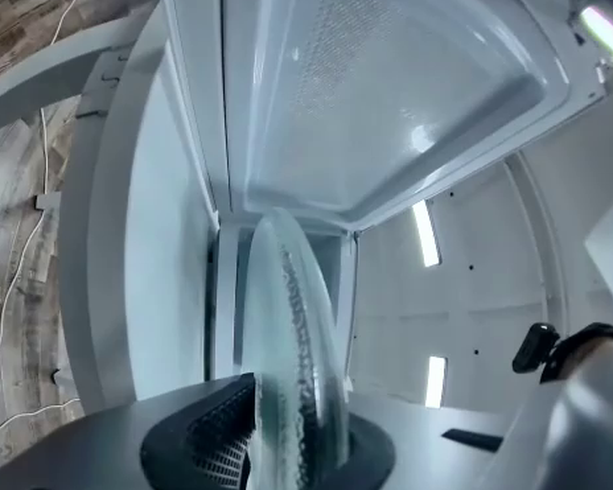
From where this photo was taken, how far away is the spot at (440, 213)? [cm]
296.8 cm
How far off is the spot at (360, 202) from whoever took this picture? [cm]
26.0 cm
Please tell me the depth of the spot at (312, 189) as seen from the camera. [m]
0.236 m
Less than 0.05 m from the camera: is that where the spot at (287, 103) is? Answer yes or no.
No
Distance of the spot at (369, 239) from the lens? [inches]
179.7 in
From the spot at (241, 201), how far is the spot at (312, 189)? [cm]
8.7 cm
